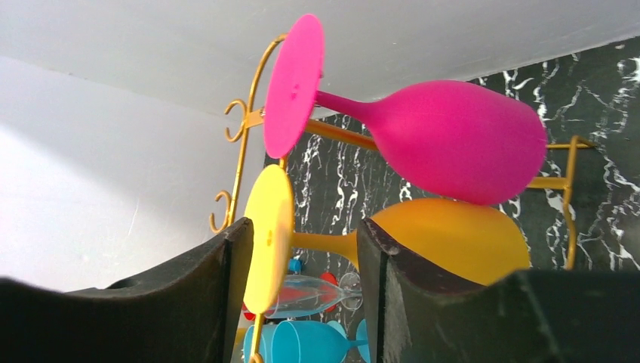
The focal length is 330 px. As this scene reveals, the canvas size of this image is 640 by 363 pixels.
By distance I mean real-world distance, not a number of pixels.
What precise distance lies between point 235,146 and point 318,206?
397mm

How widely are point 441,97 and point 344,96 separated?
482 millimetres

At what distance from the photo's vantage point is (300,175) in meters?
0.821

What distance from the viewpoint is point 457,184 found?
0.203m

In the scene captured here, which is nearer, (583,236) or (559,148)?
(583,236)

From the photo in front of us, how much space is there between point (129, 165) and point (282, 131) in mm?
812

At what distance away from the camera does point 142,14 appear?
0.481 metres

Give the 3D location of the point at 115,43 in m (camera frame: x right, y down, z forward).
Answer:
(-0.371, -0.255, 0.586)

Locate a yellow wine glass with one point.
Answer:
[453,234]

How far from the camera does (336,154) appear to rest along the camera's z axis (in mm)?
708

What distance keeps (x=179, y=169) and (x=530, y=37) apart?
833 mm

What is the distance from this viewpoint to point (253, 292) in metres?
0.168

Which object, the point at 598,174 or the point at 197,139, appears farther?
the point at 197,139

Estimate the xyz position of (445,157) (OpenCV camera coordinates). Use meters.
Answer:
(0.074, -0.016, 0.193)

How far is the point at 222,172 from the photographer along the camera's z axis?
38.03 inches

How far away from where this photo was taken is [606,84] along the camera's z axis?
34.1 cm

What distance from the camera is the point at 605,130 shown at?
0.335 meters

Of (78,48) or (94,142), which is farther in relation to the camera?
(94,142)

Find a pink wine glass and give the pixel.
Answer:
(453,141)
